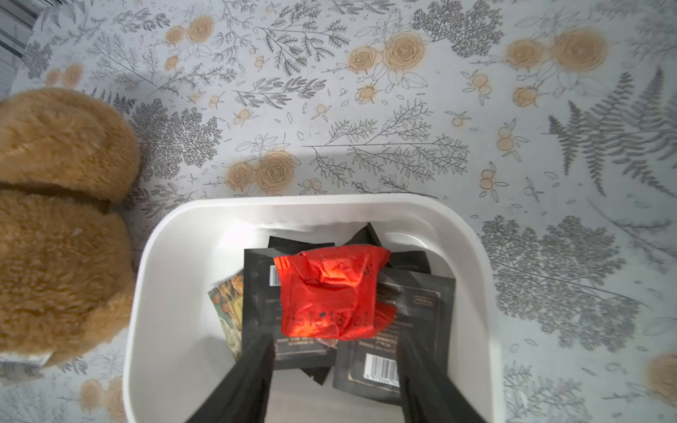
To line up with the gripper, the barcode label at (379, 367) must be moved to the left in this image.
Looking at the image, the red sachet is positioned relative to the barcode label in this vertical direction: up.
